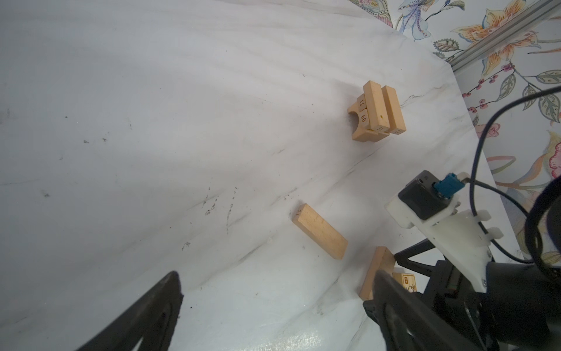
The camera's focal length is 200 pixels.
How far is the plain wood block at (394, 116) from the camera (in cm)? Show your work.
Real size ≈ 7.8 cm
Edges: (391, 87), (397, 134)
Size in pixels = √((397 - 391)² + (134 - 87)²) = 47 px
Depth = focal length × real size / size in pixels = 200 × 7.8 / 47 = 33.2 cm
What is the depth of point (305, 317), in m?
0.219
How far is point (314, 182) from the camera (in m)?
0.280
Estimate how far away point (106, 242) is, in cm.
16.7
